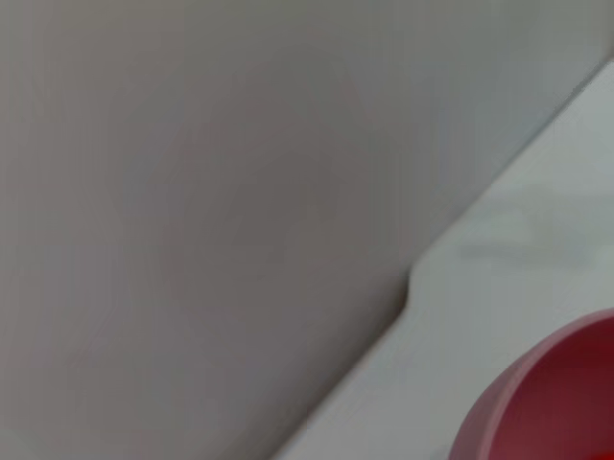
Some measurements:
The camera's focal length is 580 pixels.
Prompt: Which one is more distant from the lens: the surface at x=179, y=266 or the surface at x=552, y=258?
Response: surface at x=552, y=258

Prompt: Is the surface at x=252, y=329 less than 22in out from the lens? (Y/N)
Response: Y

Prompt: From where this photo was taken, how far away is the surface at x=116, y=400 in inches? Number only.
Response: 11.8

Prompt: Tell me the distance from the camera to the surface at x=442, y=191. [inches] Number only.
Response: 18.0

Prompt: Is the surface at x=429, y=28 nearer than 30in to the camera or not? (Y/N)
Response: Y

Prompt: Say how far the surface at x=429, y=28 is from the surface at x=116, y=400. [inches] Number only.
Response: 11.3

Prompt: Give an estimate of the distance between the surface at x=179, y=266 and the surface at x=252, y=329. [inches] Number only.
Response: 3.0

